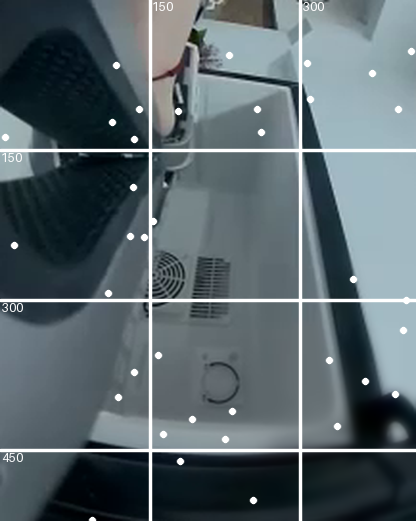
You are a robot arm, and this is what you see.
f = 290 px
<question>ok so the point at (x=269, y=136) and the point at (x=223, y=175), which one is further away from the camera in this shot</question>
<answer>The point at (x=223, y=175).</answer>
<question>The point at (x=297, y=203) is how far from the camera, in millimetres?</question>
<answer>238 mm.</answer>
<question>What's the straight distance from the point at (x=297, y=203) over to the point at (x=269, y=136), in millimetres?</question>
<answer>159 mm.</answer>
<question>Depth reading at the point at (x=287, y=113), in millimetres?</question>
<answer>303 mm.</answer>
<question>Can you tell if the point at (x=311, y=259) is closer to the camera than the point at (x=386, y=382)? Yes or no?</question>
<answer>Yes.</answer>
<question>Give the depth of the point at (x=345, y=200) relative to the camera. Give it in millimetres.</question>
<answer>935 mm.</answer>
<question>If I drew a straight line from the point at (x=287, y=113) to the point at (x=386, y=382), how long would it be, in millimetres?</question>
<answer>673 mm.</answer>
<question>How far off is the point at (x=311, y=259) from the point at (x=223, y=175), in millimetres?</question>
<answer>296 mm.</answer>
